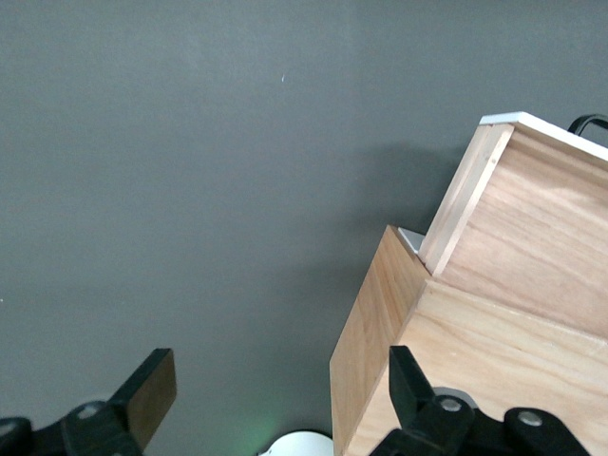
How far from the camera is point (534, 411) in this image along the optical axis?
0.10 meters

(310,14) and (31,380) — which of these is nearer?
(310,14)

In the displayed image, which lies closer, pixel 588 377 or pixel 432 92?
pixel 588 377

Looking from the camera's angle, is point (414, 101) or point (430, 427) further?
point (414, 101)

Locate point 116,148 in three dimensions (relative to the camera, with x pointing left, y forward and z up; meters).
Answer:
(0.274, 0.527, 0.120)

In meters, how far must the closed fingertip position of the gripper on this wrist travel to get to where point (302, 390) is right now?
0.52

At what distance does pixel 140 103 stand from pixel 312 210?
0.929ft

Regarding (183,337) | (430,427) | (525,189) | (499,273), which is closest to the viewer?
(430,427)

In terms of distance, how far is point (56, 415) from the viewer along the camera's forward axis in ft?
2.21

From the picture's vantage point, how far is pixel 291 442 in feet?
2.12

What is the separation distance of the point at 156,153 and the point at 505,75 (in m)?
0.49

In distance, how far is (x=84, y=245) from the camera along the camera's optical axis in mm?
573

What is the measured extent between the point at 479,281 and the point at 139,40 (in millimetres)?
532

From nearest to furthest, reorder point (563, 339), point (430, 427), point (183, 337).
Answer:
point (430, 427)
point (563, 339)
point (183, 337)

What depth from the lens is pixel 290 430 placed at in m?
0.67

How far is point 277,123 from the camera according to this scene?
511 millimetres

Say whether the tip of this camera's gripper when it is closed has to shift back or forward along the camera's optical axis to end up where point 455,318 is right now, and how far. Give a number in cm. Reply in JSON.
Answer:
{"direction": "forward", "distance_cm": 19.1}

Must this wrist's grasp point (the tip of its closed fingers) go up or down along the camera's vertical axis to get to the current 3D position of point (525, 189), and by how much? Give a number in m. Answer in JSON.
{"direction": "up", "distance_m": 0.109}

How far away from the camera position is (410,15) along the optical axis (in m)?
0.47

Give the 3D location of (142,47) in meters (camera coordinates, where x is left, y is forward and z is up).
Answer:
(0.220, 0.486, 0.247)

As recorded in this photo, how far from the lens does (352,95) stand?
496 millimetres

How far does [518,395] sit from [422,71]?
0.40m

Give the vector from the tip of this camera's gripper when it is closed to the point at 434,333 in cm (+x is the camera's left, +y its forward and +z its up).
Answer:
(-13.6, 19.7, -3.8)

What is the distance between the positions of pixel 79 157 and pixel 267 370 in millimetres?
448

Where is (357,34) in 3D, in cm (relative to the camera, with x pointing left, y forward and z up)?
(-6.6, 47.5, 25.6)

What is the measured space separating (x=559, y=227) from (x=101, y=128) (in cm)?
60.3

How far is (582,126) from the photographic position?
36.5cm
